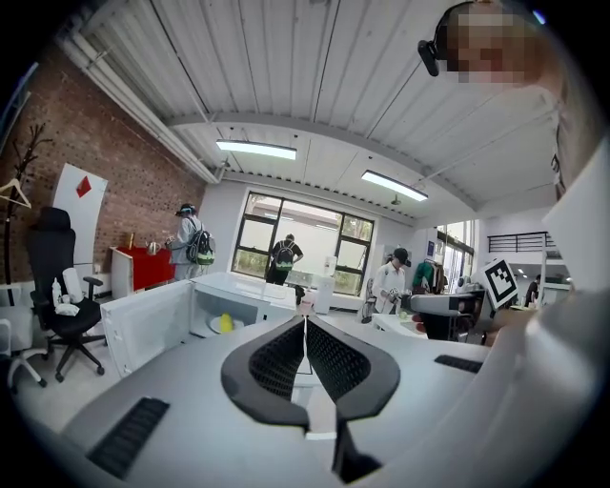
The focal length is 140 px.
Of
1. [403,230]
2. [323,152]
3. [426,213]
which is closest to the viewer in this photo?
[323,152]

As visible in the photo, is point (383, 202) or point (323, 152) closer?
point (323, 152)

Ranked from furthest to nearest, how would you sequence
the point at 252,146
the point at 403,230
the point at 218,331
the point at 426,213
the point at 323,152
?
the point at 403,230 > the point at 426,213 > the point at 323,152 > the point at 252,146 > the point at 218,331

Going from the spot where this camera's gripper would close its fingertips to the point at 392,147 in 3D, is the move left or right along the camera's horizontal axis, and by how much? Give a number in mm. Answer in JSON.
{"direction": "right", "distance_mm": 1182}

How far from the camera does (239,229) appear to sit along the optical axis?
11.630 ft

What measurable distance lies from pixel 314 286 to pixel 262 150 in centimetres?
316.8

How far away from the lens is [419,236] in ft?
11.957

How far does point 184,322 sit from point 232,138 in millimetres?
2791

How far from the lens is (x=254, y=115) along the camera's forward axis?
1.444m

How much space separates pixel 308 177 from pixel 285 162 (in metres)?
0.633

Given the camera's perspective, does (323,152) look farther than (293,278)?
No

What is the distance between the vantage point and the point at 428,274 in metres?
3.214

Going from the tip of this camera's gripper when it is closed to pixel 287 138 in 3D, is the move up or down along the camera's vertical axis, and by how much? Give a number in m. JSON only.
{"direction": "up", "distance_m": 1.716}

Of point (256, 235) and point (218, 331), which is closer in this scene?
point (218, 331)

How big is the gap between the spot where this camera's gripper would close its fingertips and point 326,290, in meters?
3.126

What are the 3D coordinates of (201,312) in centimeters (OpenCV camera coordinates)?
(-48.0, 30.5, 55.5)

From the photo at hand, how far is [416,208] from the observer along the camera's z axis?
2977 mm

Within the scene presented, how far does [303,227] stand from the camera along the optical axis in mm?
3741

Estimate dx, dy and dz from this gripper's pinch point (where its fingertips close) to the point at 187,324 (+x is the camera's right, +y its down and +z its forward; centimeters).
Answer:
(-48.7, 26.5, 34.0)

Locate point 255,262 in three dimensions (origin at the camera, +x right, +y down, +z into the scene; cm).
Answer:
(-126.0, 41.1, 359.8)

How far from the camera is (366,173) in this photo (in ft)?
5.964

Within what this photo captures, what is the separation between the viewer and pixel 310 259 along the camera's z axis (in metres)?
3.726

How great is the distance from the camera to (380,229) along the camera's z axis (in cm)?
359.4

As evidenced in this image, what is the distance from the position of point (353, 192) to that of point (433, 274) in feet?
10.249

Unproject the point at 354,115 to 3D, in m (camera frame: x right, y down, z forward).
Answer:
(0.568, -1.517, 1.283)

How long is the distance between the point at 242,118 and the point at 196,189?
234.5cm

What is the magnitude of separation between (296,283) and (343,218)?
82.26 inches
